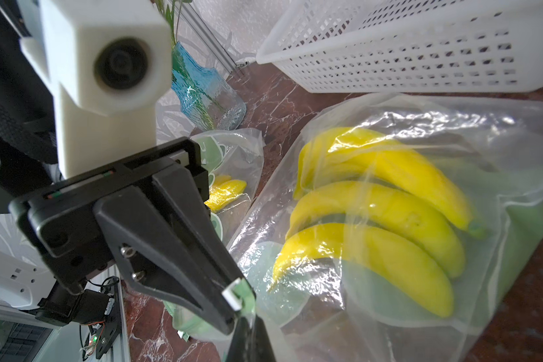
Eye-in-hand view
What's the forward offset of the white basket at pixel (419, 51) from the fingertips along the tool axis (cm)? 15.8 cm.
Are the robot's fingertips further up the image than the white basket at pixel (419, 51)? No.
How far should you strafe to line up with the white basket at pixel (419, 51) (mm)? 142 mm right.
